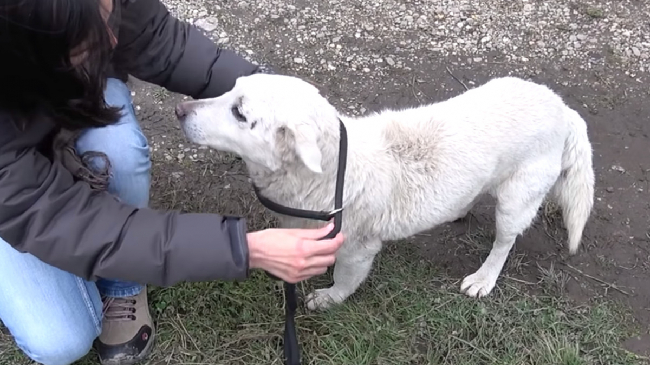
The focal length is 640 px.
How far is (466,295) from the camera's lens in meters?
2.91

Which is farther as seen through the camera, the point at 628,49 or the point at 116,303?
the point at 628,49

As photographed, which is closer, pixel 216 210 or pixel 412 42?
pixel 216 210

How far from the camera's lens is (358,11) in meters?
4.13

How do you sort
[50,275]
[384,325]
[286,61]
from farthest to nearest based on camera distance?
[286,61], [384,325], [50,275]

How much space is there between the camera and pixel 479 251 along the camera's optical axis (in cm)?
312

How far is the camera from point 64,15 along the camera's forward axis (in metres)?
1.57

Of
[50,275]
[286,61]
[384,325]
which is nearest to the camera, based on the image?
[50,275]

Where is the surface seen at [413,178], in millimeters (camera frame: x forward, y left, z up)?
(2479, -341, 15)

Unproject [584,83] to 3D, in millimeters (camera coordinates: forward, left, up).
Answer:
(3791, -1536, 587)

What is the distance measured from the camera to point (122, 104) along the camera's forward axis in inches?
98.1

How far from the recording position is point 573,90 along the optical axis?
376 centimetres

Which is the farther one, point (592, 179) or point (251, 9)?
point (251, 9)

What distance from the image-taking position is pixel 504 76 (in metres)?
3.81

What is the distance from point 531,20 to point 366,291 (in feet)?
7.48

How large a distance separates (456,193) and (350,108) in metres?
1.27

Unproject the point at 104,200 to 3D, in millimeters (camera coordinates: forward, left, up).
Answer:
(1925, 664, -54)

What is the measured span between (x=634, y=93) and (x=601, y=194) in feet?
2.70

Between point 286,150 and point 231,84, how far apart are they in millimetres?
515

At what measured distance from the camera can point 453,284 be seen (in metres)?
2.97

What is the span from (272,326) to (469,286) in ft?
3.02

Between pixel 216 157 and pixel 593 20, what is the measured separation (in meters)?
2.59

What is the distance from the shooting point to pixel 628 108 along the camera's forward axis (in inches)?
144
